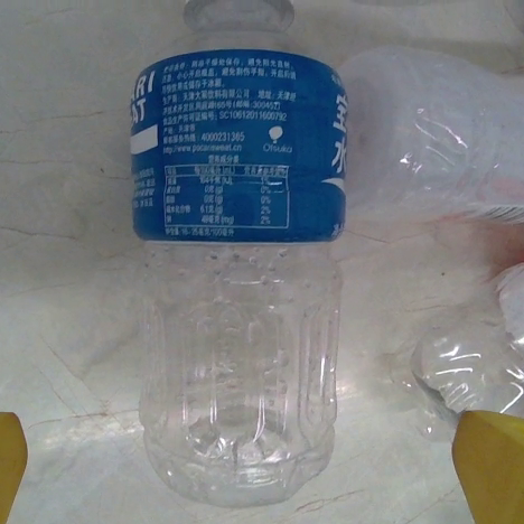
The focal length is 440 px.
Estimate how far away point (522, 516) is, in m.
0.073
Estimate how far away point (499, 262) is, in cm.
20.1
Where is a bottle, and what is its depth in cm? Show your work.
Location: (455, 140)
Edge pixels: (467, 219), (471, 64)
Span in the image = sqrt((471 - 467)^2 + (219 - 64)^2) = 155 px
Real span: about 4.8 cm
Distance = focal length * real span / span in the image = 440 * 4.8 / 155 = 13.6 cm
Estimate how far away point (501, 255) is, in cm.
20.0
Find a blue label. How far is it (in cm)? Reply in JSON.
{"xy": [237, 140], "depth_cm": 10.3}
